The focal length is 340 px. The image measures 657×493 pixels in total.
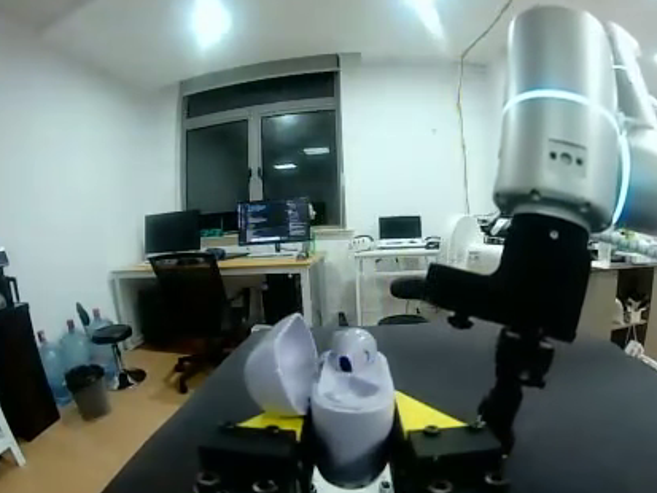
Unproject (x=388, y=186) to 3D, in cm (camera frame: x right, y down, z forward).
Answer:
(50.3, -50.6, 275.8)

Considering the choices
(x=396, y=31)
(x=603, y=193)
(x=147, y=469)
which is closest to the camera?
(x=603, y=193)

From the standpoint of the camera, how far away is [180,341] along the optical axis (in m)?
2.73

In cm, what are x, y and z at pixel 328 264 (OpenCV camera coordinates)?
(0.0, 14.8, 271.3)

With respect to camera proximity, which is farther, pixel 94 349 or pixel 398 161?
pixel 398 161

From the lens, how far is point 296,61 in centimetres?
280.9

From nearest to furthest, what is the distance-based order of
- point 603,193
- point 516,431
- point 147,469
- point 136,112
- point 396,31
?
point 603,193 < point 147,469 < point 516,431 < point 396,31 < point 136,112

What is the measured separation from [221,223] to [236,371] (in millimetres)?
2830

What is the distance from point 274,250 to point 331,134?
121.1cm

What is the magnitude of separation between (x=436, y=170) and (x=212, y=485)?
2.87m

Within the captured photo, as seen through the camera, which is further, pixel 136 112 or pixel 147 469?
pixel 136 112

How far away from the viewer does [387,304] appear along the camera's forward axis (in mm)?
2501

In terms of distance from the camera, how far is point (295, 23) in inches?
84.28

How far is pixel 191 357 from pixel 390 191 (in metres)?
2.03

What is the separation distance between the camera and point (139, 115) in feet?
8.63

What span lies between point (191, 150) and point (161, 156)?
0.33 metres

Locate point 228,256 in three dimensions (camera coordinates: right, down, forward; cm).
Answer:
(-76.9, 7.2, 249.1)

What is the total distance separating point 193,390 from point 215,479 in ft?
6.96

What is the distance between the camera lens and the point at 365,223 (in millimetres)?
2805

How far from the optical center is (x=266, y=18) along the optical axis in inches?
79.89

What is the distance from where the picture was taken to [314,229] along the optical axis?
2834mm

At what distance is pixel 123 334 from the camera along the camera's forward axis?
1.83m

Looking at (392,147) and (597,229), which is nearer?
(597,229)
